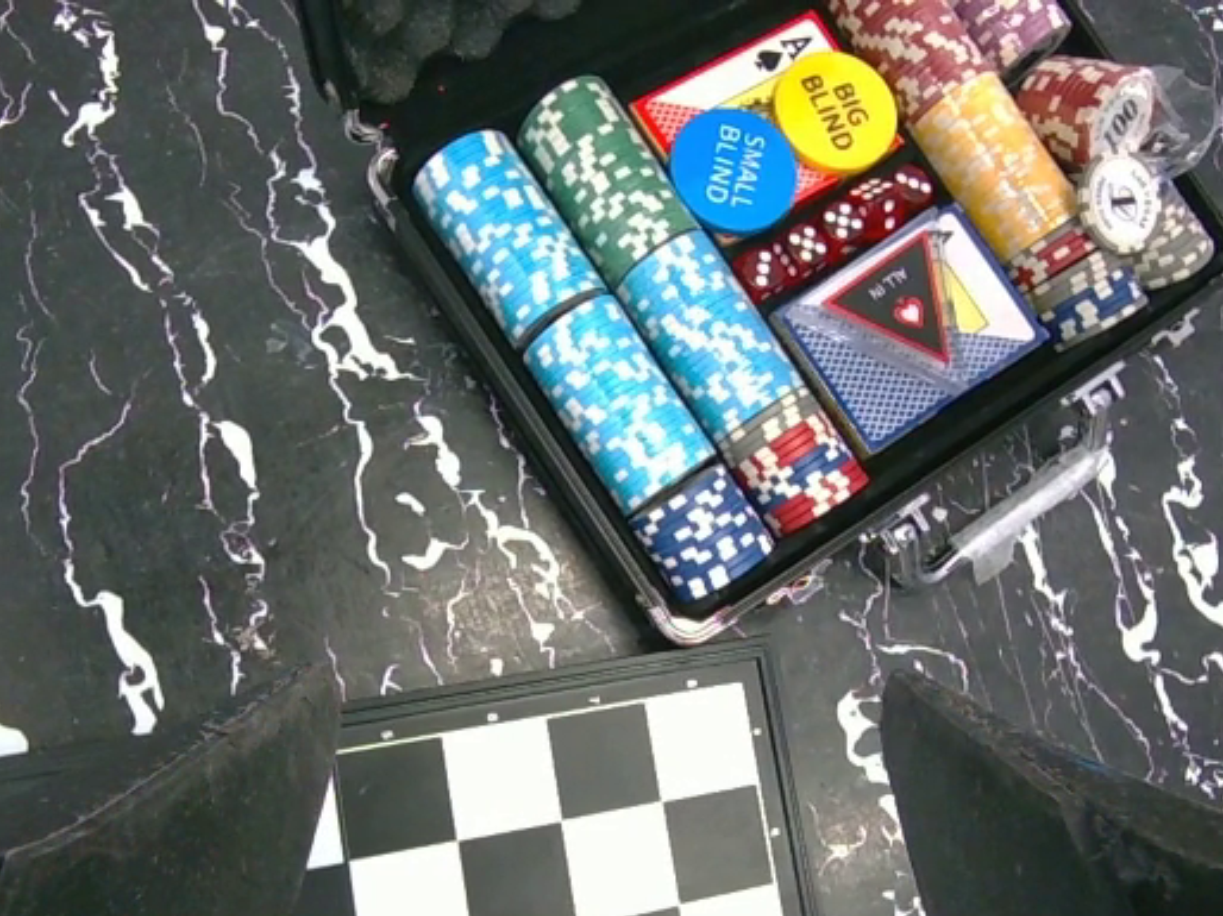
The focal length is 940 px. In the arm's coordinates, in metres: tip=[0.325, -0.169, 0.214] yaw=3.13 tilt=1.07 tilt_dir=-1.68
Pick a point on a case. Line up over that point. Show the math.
Case: at (634, 46)
Going straight down, the gripper lands at: (520, 725)
Gap right in the picture ≈ 0.032 m
Gap up in the picture ≈ 0.248 m
Picture right, in the arm's axes = (cos(yaw), sin(yaw)) = (cos(3.13), sin(3.13)) = (-1.000, 0.012)
Picture up, in the arm's axes = (-sin(yaw), cos(yaw)) = (-0.012, -1.000)
Move = gap right × picture right + gap up × picture up = 0.032 × (-1.000, 0.012) + 0.248 × (-0.012, -1.000) = (-0.035, -0.248) m
Goal = tip + move = (0.325, -0.169) + (-0.035, -0.248) = (0.290, -0.417) m
Distance to move = √((-0.035)² + (-0.248)²) = 0.250 m
Lined up already (within 0.02 m)? 0.250 ≥ 0.02, so no
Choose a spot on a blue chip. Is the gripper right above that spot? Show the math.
Blue chip: at (729, 160)
Going straight down, the gripper lands at: (520, 725)
Gap right in the picture ≈ 0.071 m
Gap up in the picture ≈ 0.210 m
Picture right, in the arm's axes = (cos(yaw), sin(yaw)) = (cos(3.13), sin(3.13)) = (-1.000, 0.012)
Picture up, in the arm's axes = (-sin(yaw), cos(yaw)) = (-0.012, -1.000)
Move = gap right × picture right + gap up × picture up = 0.071 × (-1.000, 0.012) + 0.210 × (-0.012, -1.000) = (-0.074, -0.209) m
Goal = tip + move = (0.325, -0.169) + (-0.074, -0.209) = (0.251, -0.378) m
Distance to move = √((-0.074)² + (-0.209)²) = 0.222 m
Lined up (within 0.02 m)? 0.222 ≥ 0.02, so no
